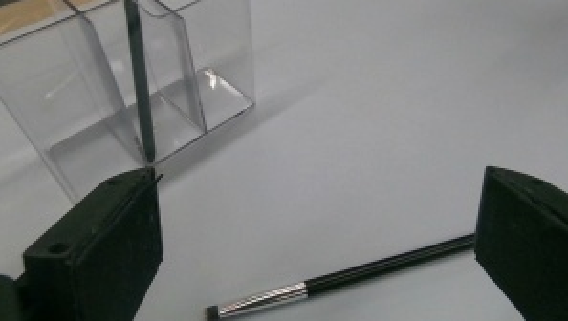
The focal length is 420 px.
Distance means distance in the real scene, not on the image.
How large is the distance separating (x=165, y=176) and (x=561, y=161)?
230mm

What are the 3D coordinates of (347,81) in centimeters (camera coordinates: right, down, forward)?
(4.4, -5.6, 29.3)

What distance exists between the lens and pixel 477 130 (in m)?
0.26

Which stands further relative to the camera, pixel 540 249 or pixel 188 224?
pixel 188 224

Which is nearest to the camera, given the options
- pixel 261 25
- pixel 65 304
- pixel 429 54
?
pixel 65 304

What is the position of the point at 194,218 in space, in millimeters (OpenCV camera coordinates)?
(-48, 31, 218)

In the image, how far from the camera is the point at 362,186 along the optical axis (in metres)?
0.23

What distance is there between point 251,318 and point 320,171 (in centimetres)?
9.2

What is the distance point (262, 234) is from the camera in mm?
213

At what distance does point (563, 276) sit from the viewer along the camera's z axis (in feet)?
0.23

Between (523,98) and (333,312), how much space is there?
0.653 feet

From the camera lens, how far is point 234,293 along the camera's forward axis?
0.19m

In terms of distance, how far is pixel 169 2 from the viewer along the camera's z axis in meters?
0.25

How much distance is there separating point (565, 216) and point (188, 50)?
17.9 centimetres

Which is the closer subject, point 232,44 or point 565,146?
point 232,44

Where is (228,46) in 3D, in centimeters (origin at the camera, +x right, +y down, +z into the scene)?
(-3.0, -6.2, 22.6)

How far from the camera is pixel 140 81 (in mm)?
198

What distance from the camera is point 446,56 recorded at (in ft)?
1.02

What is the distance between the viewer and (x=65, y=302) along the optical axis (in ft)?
0.21

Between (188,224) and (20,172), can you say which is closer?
(188,224)

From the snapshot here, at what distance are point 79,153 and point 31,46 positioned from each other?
0.195 ft

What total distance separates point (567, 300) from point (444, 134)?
0.20m

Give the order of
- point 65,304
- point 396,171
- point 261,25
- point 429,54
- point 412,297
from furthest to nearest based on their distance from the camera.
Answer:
point 261,25 > point 429,54 > point 396,171 > point 412,297 > point 65,304
